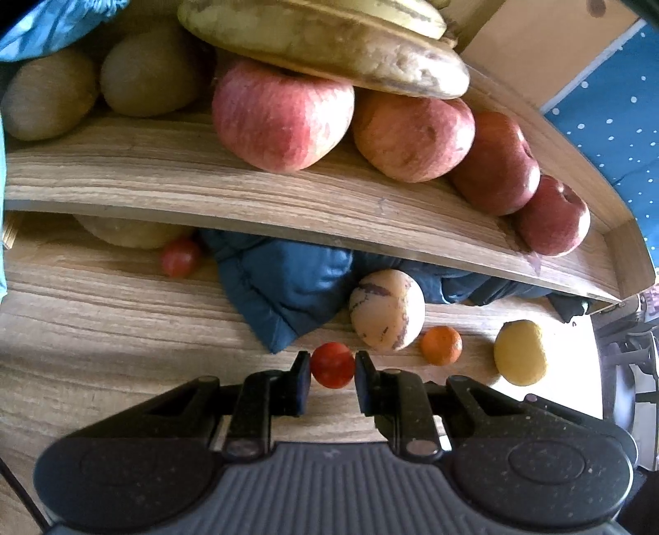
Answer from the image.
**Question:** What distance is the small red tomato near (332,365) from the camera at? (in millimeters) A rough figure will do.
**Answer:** 142 mm, roughly.

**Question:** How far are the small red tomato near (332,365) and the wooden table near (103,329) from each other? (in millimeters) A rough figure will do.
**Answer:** My estimate is 137 mm.

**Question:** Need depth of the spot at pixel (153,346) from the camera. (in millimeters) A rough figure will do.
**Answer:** Roughly 154 mm.

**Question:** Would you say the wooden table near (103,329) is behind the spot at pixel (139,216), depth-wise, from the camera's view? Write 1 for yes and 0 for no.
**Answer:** 1

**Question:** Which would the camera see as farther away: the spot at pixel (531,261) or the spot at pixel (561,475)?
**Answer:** The spot at pixel (531,261) is the more distant one.

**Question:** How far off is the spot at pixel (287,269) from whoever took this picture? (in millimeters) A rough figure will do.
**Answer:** Estimated at 160 mm.

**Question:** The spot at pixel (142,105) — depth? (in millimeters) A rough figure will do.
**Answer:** Approximately 109 mm.

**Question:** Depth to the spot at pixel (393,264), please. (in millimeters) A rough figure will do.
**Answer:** It's 187 mm away.

